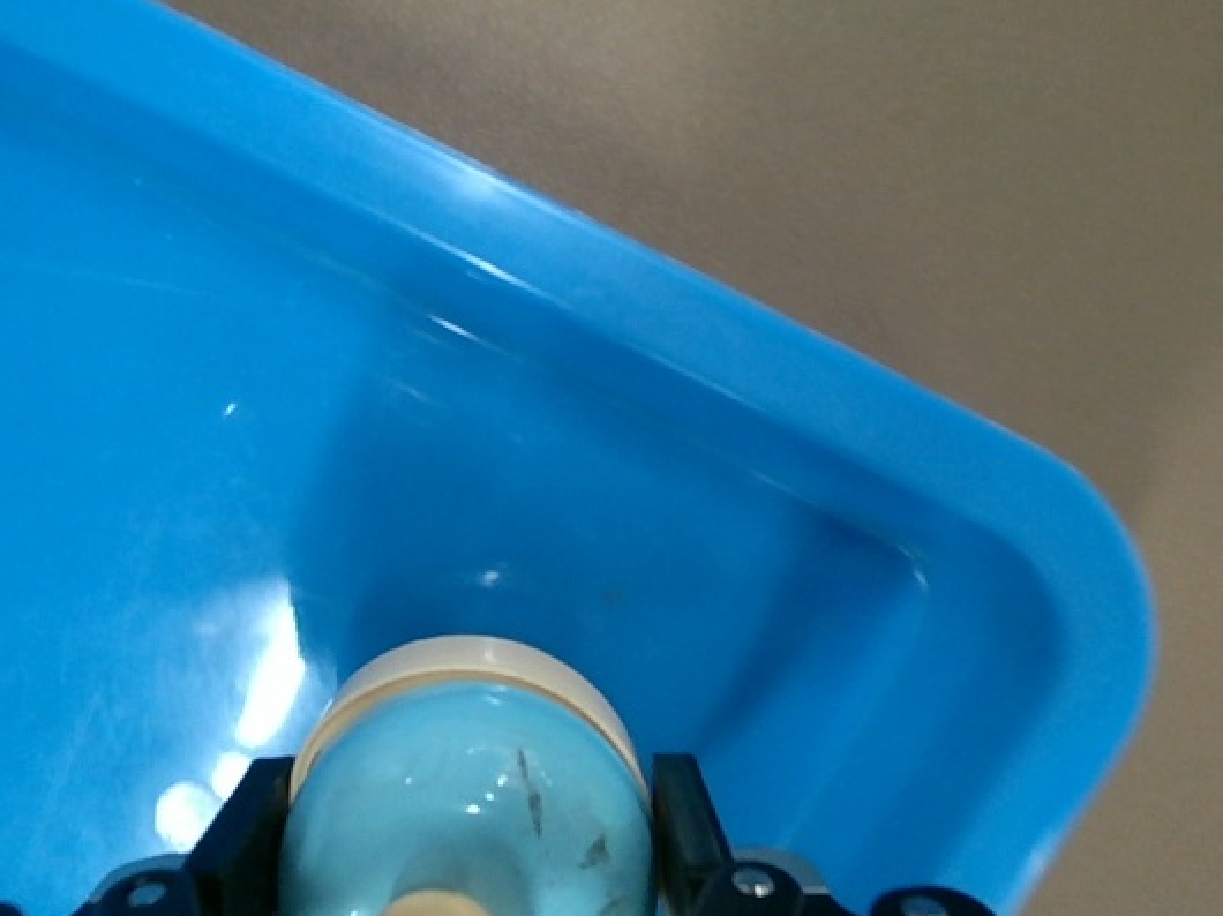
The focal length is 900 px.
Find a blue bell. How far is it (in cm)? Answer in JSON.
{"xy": [469, 834], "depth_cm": 12.2}
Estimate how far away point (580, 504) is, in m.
0.167
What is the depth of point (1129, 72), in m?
0.154
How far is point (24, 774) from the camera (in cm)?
18.0
